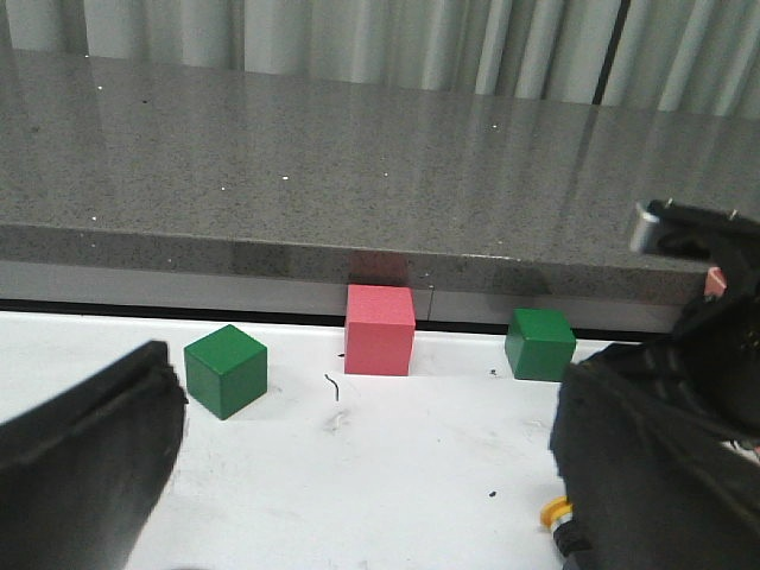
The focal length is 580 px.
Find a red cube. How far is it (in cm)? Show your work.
Location: (381, 321)
Edges: (377, 375), (381, 287)
Size in pixels = √((381 − 377)² + (375 − 287)²) = 88 px
Real size ≈ 8.1 cm
Distance from the camera = focal length × real size / size in pixels = 580 × 8.1 / 88 = 53.4 cm
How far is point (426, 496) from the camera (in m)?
0.430
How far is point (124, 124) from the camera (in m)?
0.770
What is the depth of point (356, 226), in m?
0.587
